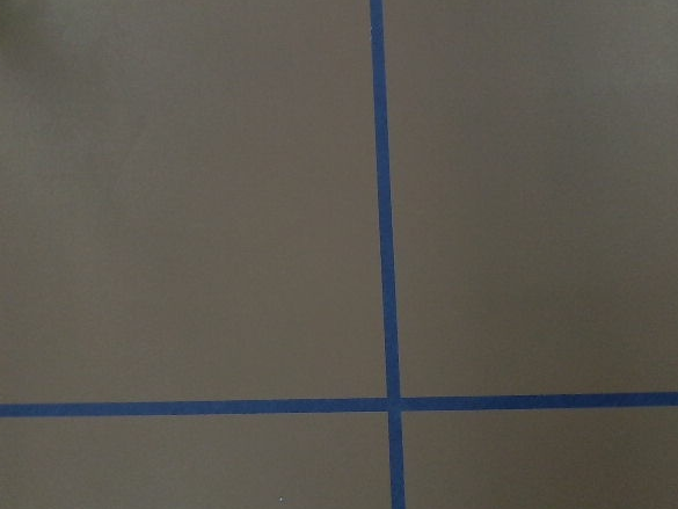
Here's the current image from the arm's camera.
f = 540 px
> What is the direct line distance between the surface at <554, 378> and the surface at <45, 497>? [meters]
0.399 meters
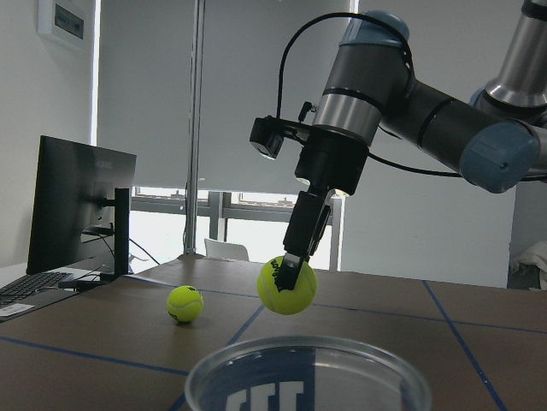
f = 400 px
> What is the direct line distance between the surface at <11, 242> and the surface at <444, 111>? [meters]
2.466 meters
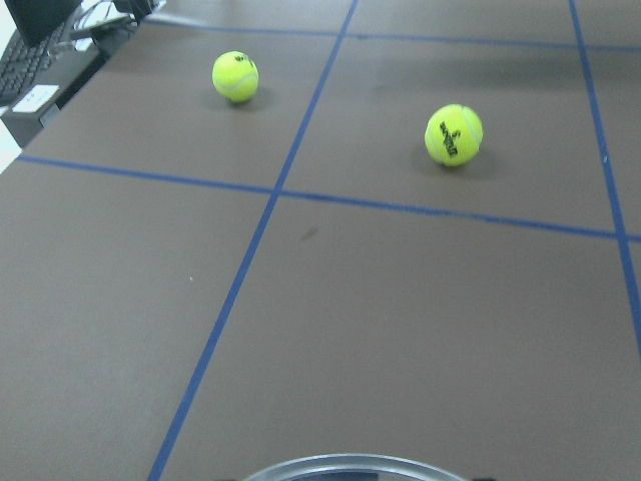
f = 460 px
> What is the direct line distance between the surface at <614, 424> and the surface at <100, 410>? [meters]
0.444 meters
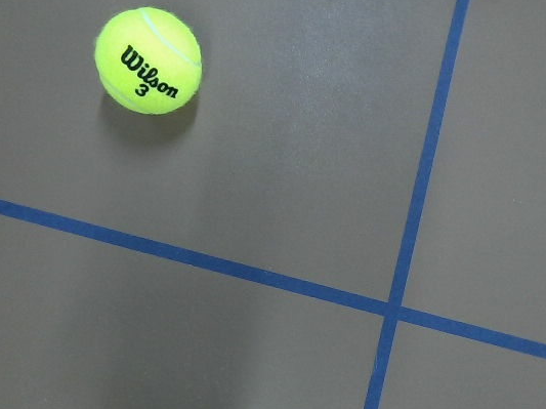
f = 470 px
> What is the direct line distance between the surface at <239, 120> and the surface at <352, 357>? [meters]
0.191 meters
